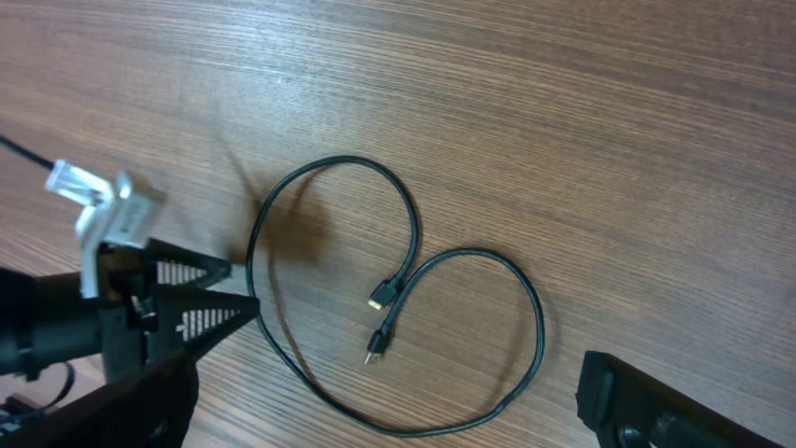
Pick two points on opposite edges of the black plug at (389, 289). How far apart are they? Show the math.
Real span ≈ 3.2 cm
Opposite edges: (372, 306), (399, 280)
Apparent span = sqrt((399 - 372)^2 + (306 - 280)^2) = 37 px
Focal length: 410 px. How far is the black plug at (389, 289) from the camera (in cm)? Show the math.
Depth = focal length * real span / apparent span = 410 * 3.2 / 37 = 35.5 cm
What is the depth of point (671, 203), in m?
0.267
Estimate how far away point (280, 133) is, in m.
0.335
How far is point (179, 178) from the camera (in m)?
0.372
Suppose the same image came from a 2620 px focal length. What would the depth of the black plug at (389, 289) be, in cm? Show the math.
Depth = focal length * real span / apparent span = 2620 * 3.2 / 37 = 226.6 cm
